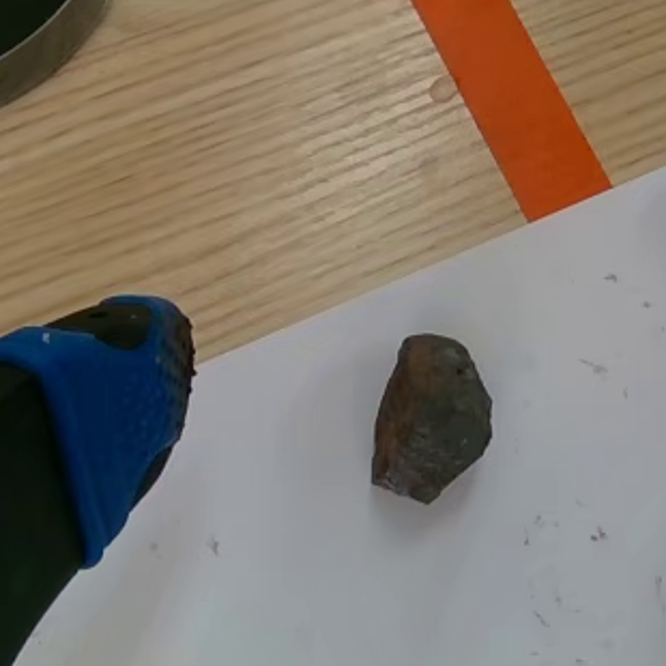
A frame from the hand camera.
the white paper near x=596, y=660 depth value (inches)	5.8
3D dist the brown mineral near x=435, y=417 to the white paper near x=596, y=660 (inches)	2.1
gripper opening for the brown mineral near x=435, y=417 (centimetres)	2.0
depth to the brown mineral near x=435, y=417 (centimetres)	13.2
